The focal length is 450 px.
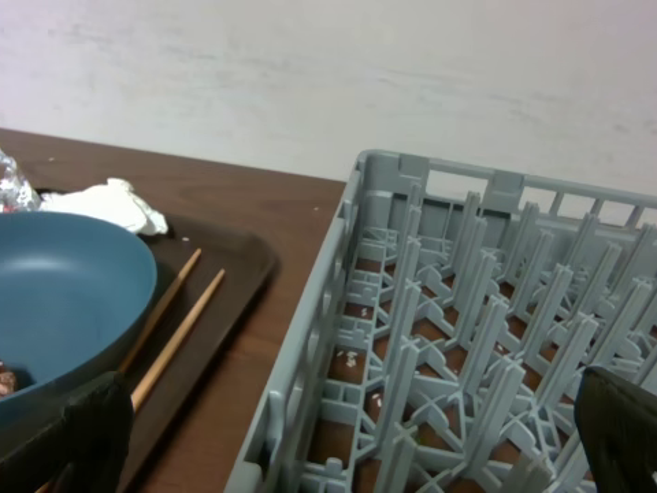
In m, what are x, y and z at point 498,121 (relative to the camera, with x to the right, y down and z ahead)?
(0.215, -0.158, 0.548)

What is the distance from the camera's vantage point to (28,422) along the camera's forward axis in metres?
0.073

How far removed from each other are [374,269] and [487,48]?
30.4 centimetres

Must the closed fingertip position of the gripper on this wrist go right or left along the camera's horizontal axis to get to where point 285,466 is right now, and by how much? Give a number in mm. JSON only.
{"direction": "left", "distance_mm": 23}

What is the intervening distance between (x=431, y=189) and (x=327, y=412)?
259 millimetres

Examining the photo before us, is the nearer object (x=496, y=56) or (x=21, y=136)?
(x=496, y=56)

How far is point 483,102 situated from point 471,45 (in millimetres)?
68

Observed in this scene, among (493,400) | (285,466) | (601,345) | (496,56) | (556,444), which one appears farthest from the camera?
(496,56)

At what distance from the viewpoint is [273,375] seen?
18.6 cm

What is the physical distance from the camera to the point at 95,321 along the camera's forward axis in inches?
13.20

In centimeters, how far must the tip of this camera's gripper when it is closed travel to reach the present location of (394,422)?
18.1

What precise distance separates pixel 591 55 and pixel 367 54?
26.1 centimetres

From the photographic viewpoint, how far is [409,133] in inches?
22.58

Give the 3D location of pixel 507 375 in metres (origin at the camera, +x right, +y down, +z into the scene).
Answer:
(0.089, 0.064, 0.216)

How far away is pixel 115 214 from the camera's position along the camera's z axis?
42.2 centimetres

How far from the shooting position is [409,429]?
0.269 metres

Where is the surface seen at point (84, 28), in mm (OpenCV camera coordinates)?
(-308, -276, 571)

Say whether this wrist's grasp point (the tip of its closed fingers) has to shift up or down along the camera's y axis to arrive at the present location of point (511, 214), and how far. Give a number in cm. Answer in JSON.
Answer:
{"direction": "up", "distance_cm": 6.7}

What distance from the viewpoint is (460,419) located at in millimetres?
278

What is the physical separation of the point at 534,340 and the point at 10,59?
2.356ft

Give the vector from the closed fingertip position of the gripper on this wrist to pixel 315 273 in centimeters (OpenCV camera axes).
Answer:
(-1.1, -1.9, 15.7)

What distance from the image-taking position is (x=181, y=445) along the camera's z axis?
0.264 meters

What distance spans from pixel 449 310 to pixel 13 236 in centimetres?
36.2

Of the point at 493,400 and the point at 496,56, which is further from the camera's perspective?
the point at 496,56

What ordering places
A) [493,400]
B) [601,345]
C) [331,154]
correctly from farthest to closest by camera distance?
[331,154] → [601,345] → [493,400]

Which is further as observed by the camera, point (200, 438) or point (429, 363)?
point (429, 363)

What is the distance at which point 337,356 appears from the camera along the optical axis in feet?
1.072
